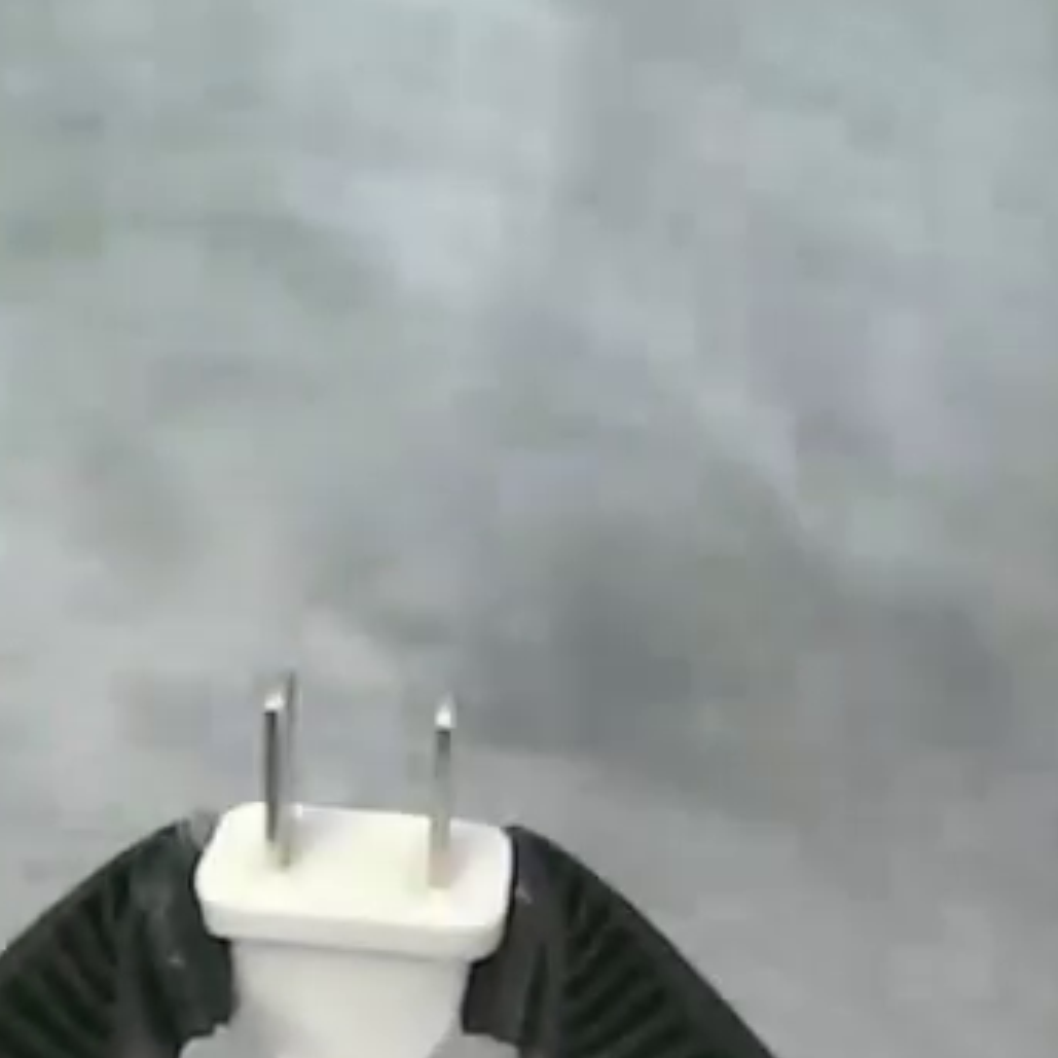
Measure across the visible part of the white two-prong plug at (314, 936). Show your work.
Real size: about 2.4 cm
Endpoints: (198, 889), (461, 996)
Size in the image = sqrt((461 - 198)^2 + (996 - 889)^2) = 284 px
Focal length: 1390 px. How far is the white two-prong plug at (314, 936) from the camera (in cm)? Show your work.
Distance from the camera = focal length * real size / size in the image = 1390 * 2.4 / 284 = 11.7 cm
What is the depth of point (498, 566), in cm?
15.4
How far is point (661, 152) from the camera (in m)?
0.139
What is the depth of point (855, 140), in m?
0.140
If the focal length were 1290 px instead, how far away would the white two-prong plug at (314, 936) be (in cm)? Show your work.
Distance from the camera = focal length * real size / size in the image = 1290 * 2.4 / 284 = 10.9 cm
